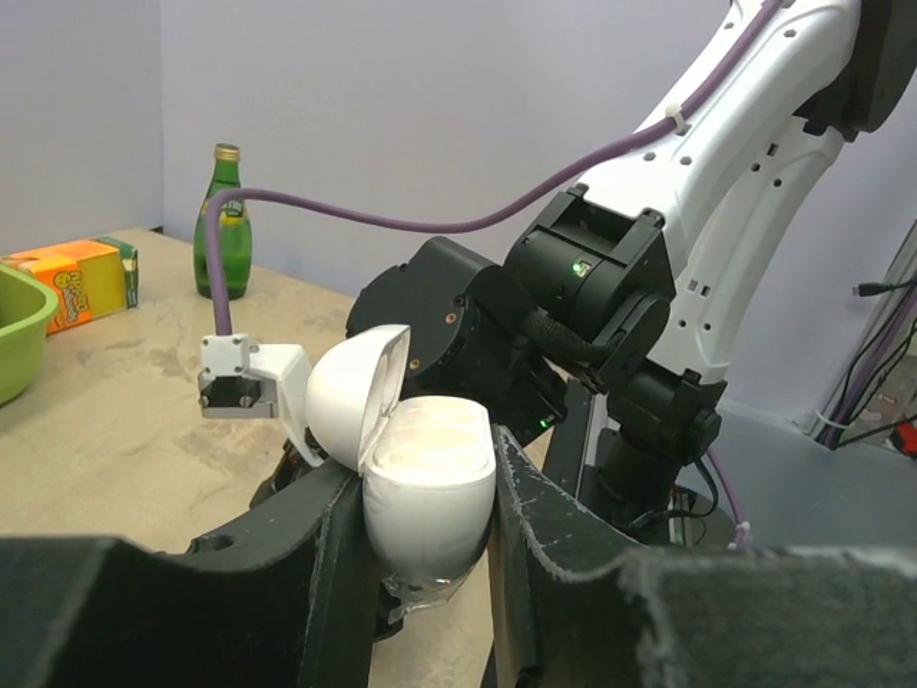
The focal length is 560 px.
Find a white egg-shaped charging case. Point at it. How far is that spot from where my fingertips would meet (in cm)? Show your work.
Where the fingertips would meet: at (436, 441), depth ≈ 14.8 cm
White egg-shaped charging case: at (421, 450), depth ≈ 10.3 cm
Forward = object depth − fingertip depth = 10.3 − 14.8 = -4.5 cm
Right of the fingertips ≈ 0.0 cm
Down from the fingertips ≈ -0.6 cm
Total distance = √(forward² + right² + down²) = √((-4.5)² + 0.0² + (-0.6)²) = 4.5 cm
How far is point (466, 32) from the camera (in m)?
0.679
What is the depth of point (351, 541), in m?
0.089
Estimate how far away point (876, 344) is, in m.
0.655
